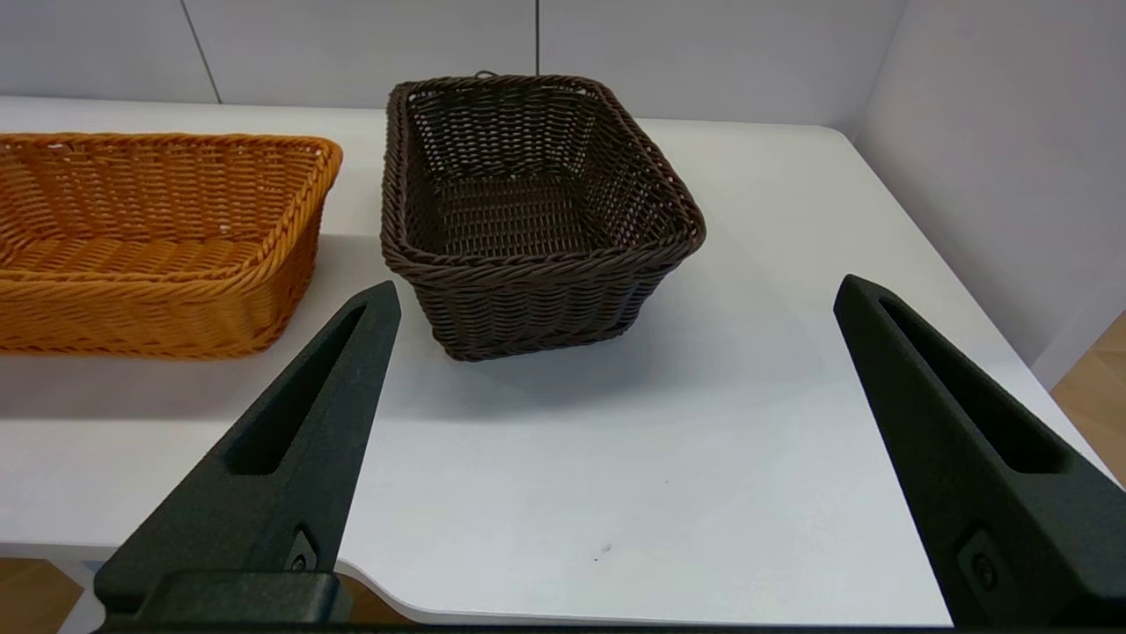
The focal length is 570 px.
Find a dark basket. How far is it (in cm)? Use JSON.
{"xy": [537, 212], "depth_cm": 53.2}
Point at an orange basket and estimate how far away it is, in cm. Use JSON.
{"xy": [149, 238], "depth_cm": 47.5}
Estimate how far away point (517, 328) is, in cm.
36.9
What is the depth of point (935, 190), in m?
0.557
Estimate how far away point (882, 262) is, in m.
0.494
